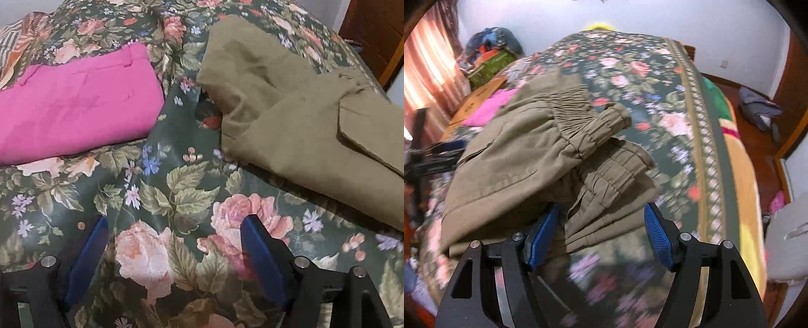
Measured in 3D, the distance from the surface at (x=276, y=240) to the floral bedspread near (x=159, y=195) is 8cm.
The z-distance from the camera to the floral bedspread near (x=159, y=195) is 14cm.
Measured from the camera, the closer of the folded pink garment near (x=67, y=111) and the surface at (x=276, y=240) is the surface at (x=276, y=240).
In the real scene, the folded pink garment near (x=67, y=111) and the surface at (x=204, y=118) are separated by 14cm, point to point.
Measured from the camera, the farther of the surface at (x=150, y=278) and the surface at (x=104, y=164) is the surface at (x=104, y=164).
The distance separating the surface at (x=150, y=278) and the surface at (x=245, y=153) is roughly 10cm.
